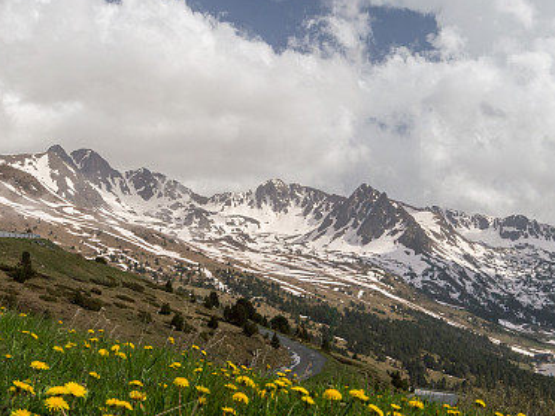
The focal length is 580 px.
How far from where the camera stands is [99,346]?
38.7 feet

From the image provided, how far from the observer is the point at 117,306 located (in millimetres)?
64261

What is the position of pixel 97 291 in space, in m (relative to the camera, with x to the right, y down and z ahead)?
(-20.05, 9.38, 71.87)

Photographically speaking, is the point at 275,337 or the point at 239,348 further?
the point at 275,337

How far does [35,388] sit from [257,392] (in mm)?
2693

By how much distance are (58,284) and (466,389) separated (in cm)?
6247

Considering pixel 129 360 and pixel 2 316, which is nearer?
pixel 129 360

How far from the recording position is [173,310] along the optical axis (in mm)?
72110

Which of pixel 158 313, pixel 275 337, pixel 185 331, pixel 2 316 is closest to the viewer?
pixel 2 316

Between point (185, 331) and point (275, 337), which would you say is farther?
point (275, 337)

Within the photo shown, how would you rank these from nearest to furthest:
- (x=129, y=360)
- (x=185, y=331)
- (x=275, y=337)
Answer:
1. (x=129, y=360)
2. (x=185, y=331)
3. (x=275, y=337)

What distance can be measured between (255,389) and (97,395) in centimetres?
203

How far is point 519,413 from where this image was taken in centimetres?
970

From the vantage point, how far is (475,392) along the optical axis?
35.0ft

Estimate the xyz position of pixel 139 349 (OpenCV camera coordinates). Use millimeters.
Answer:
(-2376, 2510, 11168)

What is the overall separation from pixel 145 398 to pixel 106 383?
101 cm

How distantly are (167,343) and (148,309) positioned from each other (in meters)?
57.1

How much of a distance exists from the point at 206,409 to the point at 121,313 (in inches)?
2133

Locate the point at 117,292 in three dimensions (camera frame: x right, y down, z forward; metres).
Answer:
(-19.28, 10.34, 77.35)

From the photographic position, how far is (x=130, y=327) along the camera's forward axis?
48914mm

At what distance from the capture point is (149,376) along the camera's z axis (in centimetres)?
882

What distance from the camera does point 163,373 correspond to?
9140 mm

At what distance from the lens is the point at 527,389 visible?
45.2 feet
